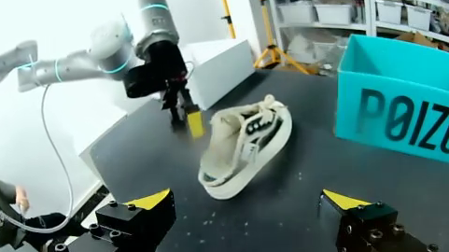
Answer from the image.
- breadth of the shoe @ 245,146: 14.2 cm
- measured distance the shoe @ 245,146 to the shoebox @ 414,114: 32.1 cm
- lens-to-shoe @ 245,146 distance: 35.2 cm
